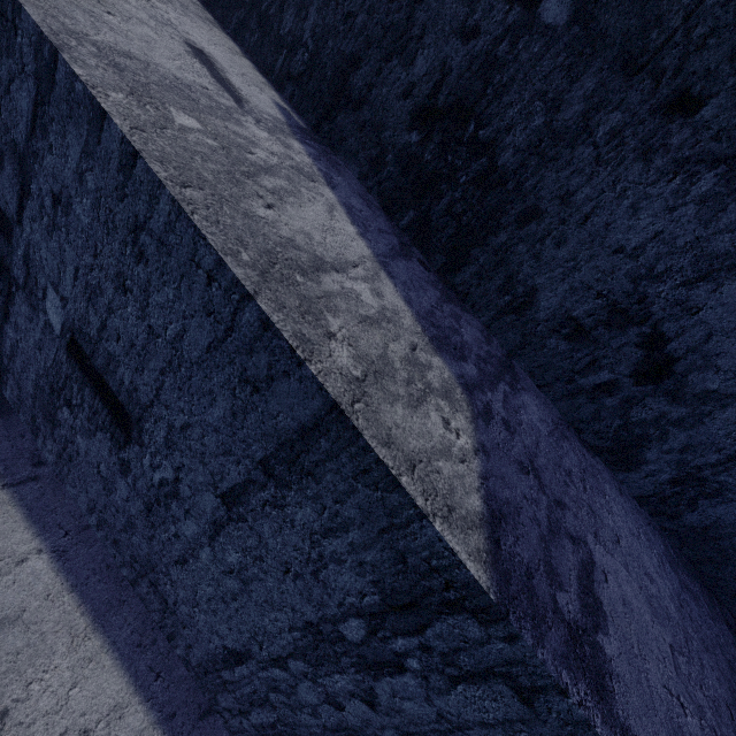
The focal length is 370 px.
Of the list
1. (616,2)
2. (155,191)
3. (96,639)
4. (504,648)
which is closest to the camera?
(504,648)

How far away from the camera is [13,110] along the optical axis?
2195 millimetres

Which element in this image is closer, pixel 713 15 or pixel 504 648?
pixel 504 648

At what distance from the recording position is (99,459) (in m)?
3.01

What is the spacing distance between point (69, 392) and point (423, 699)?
127 inches

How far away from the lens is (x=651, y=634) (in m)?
2.14

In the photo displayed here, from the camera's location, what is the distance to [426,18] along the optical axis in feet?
10.2

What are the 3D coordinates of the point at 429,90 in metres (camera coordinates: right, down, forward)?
(0.54, -2.46, 3.26)

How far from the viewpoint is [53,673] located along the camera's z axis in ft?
11.2

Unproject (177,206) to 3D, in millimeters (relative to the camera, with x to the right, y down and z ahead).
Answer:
(-904, -767, 1747)

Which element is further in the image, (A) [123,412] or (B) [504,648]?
(A) [123,412]

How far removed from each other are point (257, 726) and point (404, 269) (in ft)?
12.9

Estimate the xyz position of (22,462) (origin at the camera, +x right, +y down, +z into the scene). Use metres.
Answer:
(-3.85, 1.06, 4.10)

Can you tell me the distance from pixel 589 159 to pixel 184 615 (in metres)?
4.91

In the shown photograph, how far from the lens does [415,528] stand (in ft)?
5.23

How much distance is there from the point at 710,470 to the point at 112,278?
4.65 metres

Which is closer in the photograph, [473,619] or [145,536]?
[473,619]

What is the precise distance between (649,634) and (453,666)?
1297 mm

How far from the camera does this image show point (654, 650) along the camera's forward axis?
2.06 meters

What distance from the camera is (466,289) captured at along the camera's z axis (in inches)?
142

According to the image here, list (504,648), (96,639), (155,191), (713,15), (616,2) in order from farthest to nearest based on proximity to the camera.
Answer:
(96,639)
(616,2)
(713,15)
(155,191)
(504,648)

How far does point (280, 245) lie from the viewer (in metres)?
2.09

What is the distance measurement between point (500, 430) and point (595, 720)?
1.41 m
